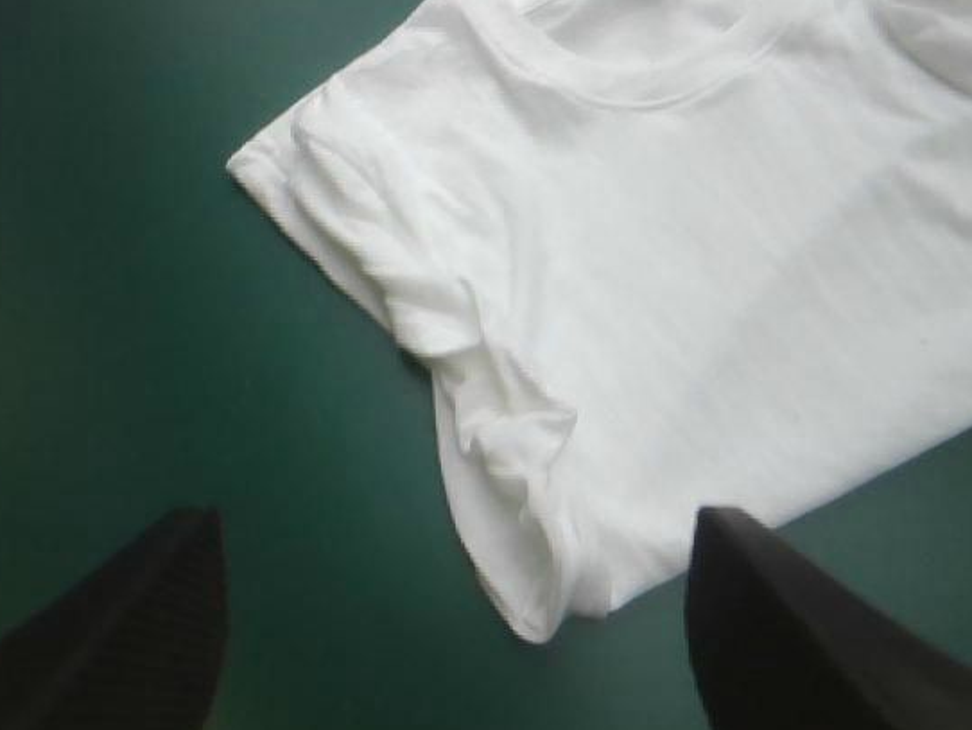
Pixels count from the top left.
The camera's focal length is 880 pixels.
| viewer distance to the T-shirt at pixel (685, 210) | 40.9 cm |
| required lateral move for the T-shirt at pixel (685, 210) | right |
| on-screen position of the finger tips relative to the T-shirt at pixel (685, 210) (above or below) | below |
